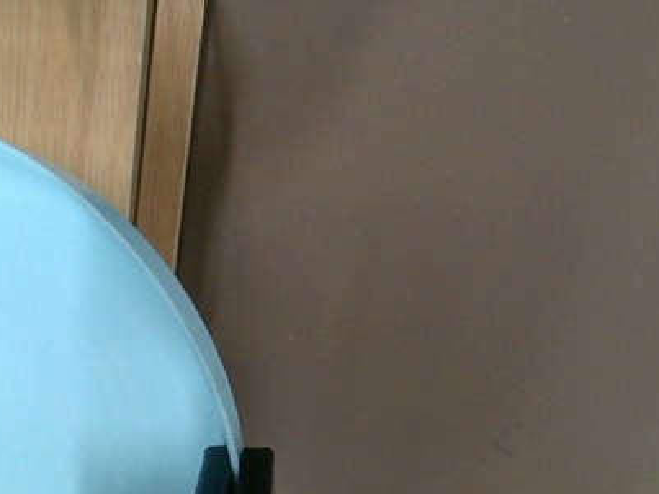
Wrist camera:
Verify: the spot at pixel (372, 123) has smaller depth from the camera than the spot at pixel (4, 488).
no
Please tell me the depth of the spot at pixel (390, 35) as seen from the camera.
~14.4 inches
Say how much deeper the spot at pixel (620, 344) sits than the spot at pixel (241, 26).
~3.3 inches
Give me the direct distance from the spot at pixel (293, 332) to the spot at pixel (620, 344).
~8.7 inches
